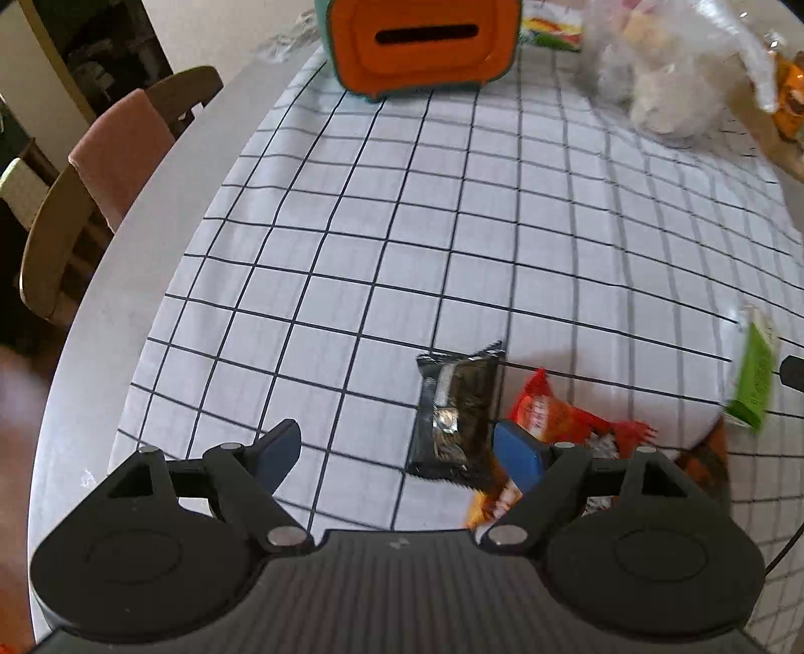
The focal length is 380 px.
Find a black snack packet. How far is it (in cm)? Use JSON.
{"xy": [450, 445], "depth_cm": 18.5}
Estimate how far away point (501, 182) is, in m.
0.289
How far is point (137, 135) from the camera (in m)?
0.385
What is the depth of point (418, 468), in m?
0.203
